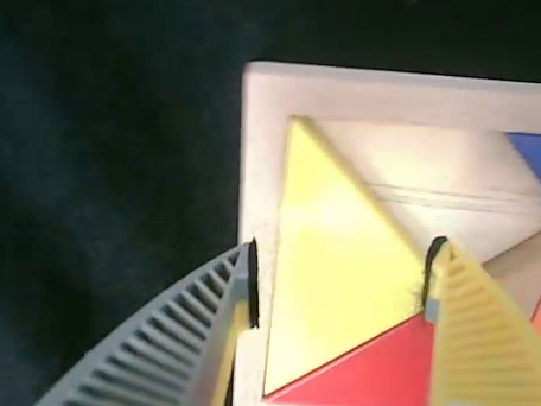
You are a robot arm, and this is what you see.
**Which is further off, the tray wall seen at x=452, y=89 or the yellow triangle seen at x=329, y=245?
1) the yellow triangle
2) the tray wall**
1)

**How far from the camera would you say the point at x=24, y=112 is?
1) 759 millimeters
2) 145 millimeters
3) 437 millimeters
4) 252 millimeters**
2)

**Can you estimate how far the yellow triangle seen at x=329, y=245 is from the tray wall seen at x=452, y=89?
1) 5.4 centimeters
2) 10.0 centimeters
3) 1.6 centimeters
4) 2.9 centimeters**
1)

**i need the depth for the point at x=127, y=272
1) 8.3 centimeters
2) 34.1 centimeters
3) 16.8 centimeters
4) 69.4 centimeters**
3)

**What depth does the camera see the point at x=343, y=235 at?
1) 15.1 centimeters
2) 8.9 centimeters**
1)

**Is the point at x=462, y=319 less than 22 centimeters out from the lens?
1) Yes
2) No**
1)

